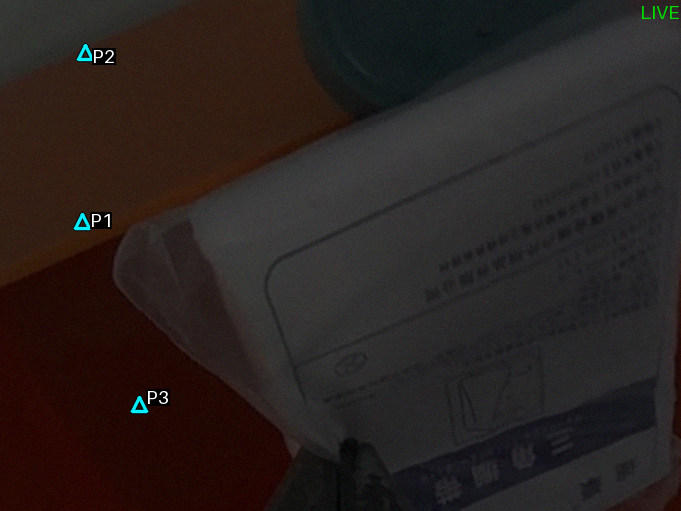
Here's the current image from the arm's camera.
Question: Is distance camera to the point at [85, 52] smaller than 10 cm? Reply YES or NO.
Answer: NO

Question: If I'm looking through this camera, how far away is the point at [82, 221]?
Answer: About 13.1 cm

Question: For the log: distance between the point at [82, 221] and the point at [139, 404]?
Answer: About 15.6 cm

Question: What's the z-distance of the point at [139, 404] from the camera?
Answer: About 27.6 cm

